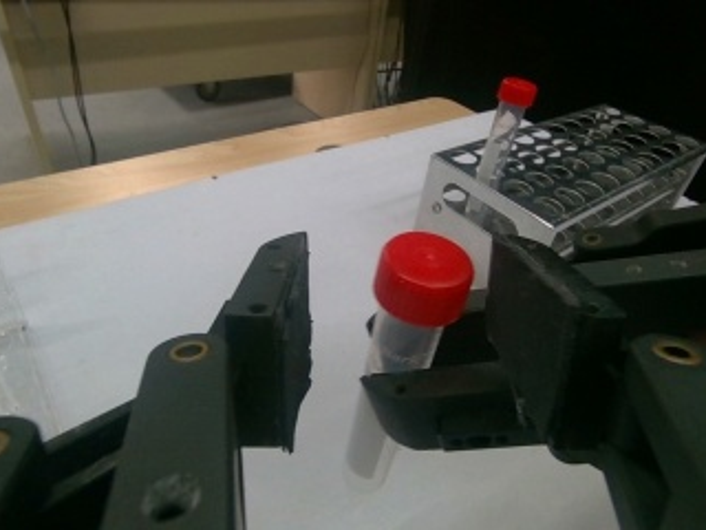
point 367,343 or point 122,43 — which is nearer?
point 367,343

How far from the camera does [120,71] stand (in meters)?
1.355

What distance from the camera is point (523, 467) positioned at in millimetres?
239

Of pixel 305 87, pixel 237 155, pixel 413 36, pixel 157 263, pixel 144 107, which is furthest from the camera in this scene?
pixel 305 87

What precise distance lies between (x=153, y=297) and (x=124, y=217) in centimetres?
9.4

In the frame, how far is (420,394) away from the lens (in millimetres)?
110

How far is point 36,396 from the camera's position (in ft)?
0.743

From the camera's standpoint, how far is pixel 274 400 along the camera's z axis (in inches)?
3.18

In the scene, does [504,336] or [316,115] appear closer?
[504,336]

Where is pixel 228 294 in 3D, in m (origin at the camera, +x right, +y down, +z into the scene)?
(-0.081, 0.019, 0.309)

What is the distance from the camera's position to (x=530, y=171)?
329 mm

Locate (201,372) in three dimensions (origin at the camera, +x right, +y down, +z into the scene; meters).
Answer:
(-0.021, 0.015, 0.067)

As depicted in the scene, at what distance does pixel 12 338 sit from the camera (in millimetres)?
203

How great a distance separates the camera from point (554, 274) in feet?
0.268

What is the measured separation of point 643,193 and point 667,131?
11.3cm

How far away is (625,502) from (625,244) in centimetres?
8.3

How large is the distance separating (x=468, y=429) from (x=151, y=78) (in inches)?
61.66
